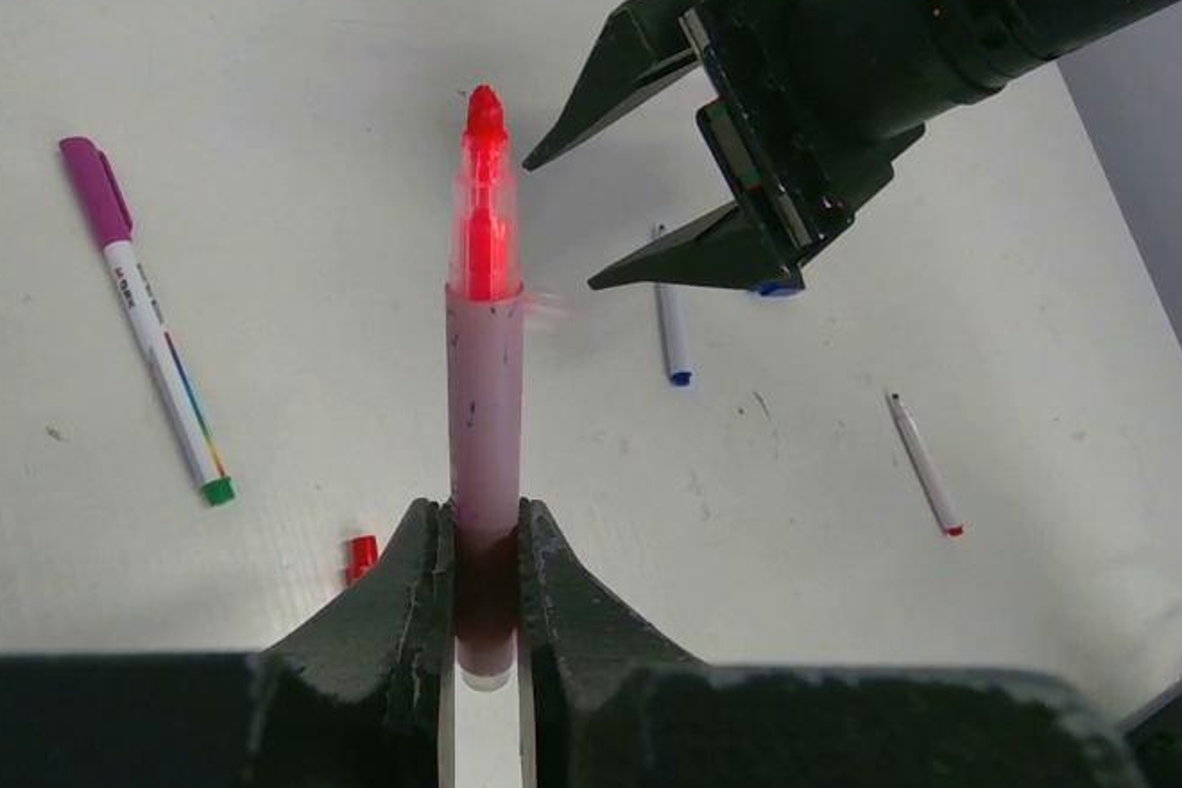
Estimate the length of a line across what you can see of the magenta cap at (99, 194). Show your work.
Real span ≈ 4.0 cm
Opposite edges: (76, 137), (118, 240)
Span in pixels = sqrt((118 - 76)^2 + (240 - 137)^2) = 111 px
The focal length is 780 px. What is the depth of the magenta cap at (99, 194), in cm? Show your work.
Depth = focal length * real span / span in pixels = 780 * 4.0 / 111 = 28.1 cm
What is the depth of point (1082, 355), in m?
0.562
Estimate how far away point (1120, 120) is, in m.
0.669
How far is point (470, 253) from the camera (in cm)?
10.4
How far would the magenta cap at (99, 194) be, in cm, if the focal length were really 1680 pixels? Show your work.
Depth = focal length * real span / span in pixels = 1680 * 4.0 / 111 = 60.5 cm
